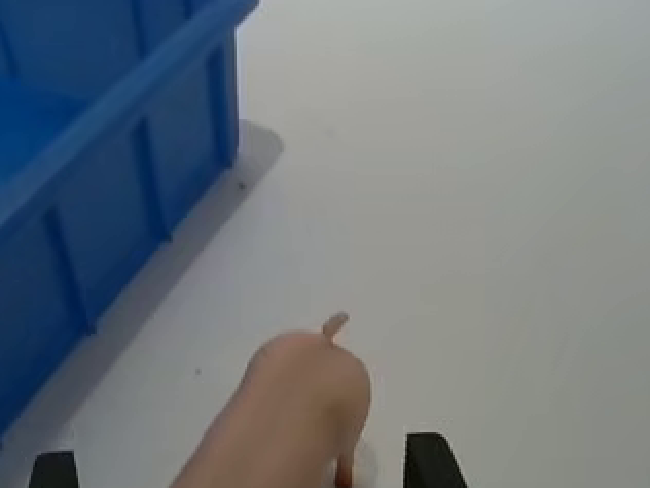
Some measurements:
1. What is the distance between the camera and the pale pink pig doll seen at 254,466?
16.6 centimetres.
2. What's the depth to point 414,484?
17.1 centimetres.
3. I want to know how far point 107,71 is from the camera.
32.6 centimetres.
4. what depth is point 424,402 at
24.1 centimetres.
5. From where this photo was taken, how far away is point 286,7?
41.4 centimetres.
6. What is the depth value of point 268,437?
17.1 centimetres.
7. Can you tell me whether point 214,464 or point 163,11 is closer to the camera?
Point 214,464.
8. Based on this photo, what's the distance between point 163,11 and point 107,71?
4.3 centimetres.
